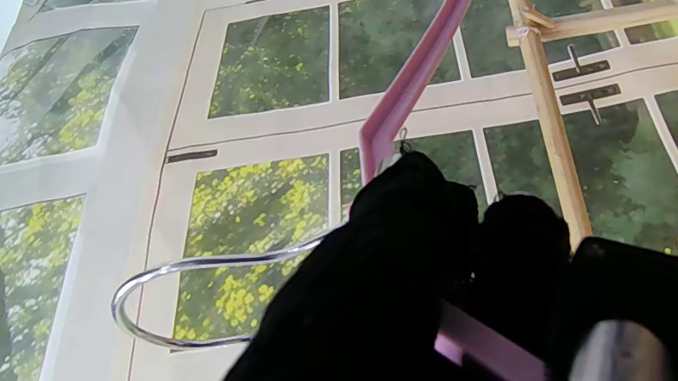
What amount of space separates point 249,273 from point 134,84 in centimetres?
36.7

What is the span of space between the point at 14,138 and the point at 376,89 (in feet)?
1.67

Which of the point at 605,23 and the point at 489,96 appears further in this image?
the point at 489,96

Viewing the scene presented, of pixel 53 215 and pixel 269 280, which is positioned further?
pixel 53 215

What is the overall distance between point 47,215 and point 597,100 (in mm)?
700

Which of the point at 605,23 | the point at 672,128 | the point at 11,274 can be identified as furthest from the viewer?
the point at 11,274

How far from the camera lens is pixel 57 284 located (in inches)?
23.55

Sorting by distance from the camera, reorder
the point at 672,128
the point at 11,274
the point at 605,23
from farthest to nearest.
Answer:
1. the point at 11,274
2. the point at 672,128
3. the point at 605,23

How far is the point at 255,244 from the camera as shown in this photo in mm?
560

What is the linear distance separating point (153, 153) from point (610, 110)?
22.95 inches

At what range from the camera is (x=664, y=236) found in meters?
0.45

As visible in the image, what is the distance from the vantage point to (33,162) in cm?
70.6

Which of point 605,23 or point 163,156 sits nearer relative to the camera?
point 605,23

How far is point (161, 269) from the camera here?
1.837ft

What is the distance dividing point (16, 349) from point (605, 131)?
71.2cm

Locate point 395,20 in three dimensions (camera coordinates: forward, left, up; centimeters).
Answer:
(68.8, -8.5, 24.7)

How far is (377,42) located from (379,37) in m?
0.01

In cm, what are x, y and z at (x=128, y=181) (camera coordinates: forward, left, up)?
(64.7, 25.7, 1.1)

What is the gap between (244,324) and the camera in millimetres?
512

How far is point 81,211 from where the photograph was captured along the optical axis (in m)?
0.64

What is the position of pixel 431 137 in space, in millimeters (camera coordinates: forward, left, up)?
(589, -119, 67)

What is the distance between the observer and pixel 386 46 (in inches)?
26.33

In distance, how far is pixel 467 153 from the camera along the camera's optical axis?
56.2 cm
